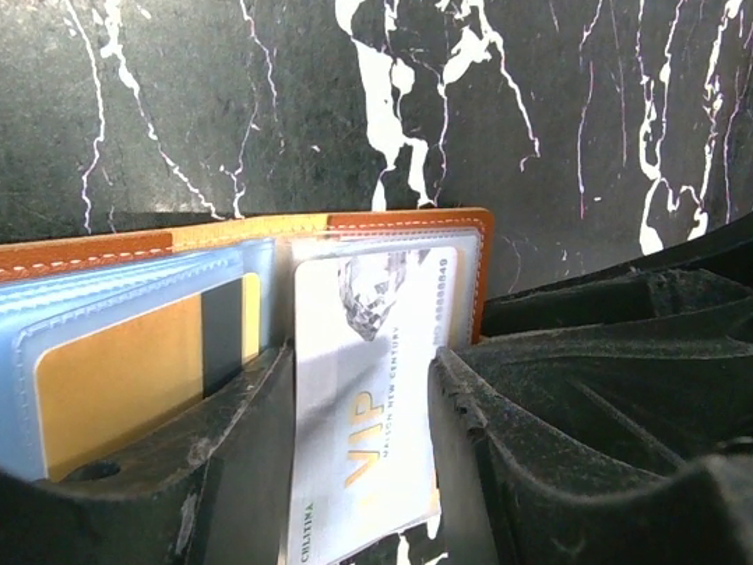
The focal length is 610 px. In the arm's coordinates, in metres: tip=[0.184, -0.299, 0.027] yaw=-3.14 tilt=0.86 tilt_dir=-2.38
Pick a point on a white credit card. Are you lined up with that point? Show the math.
White credit card: pixel (376, 302)
Where the gripper would land if lowered vertically: (348, 354)
Gap right in the picture ≈ 0.009 m
Gap up in the picture ≈ 0.011 m
Picture right, in the arm's axes = (cos(yaw), sin(yaw)) = (cos(-3.14), sin(-3.14)) = (-1.000, -0.002)
Picture up, in the arm's axes = (-sin(yaw), cos(yaw)) = (0.002, -1.000)
Move = gap right · picture right + gap up · picture up = 0.009 · (-1.000, -0.002) + 0.011 · (0.002, -1.000) = (-0.009, -0.011) m
New position = tip + move = (0.184, -0.299) + (-0.009, -0.011) = (0.175, -0.310) m
Length of the move = √((-0.009)² + (-0.011)²) = 0.014 m
Lined up (within 0.02 m)? 0.014 < 0.02, so yes
